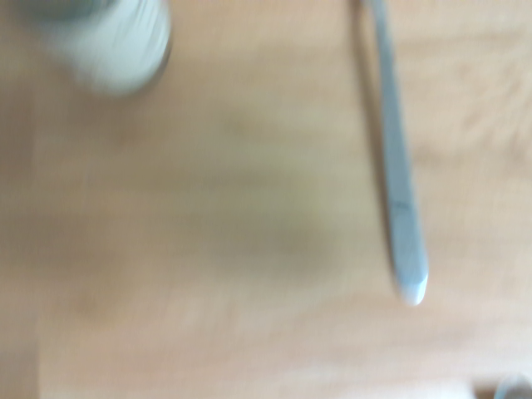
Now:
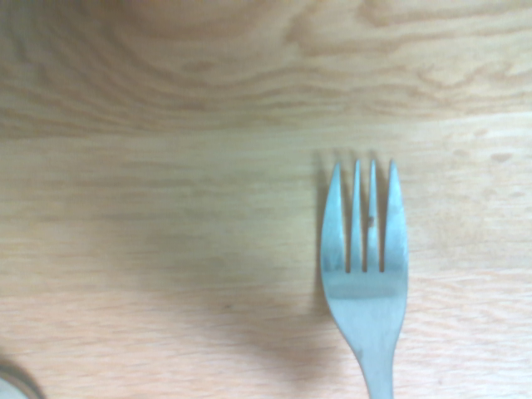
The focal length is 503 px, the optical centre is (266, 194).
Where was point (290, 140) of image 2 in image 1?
out of view
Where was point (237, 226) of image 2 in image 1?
out of view
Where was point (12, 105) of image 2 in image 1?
out of view
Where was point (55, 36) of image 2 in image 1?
out of view
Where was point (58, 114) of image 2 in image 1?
out of view
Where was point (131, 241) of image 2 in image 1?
out of view
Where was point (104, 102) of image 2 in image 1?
out of view
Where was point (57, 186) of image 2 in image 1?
out of view
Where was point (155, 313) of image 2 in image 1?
out of view
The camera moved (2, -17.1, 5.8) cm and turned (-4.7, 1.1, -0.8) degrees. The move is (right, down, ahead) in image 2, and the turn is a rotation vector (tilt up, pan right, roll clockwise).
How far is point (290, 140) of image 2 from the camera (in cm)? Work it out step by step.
Match in image 1: out of view, so can't triangulate
Estimated depth ≈ 16.4 cm
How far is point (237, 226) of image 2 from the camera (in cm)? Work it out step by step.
Match in image 1: out of view, so can't triangulate
Estimated depth ≈ 16.5 cm
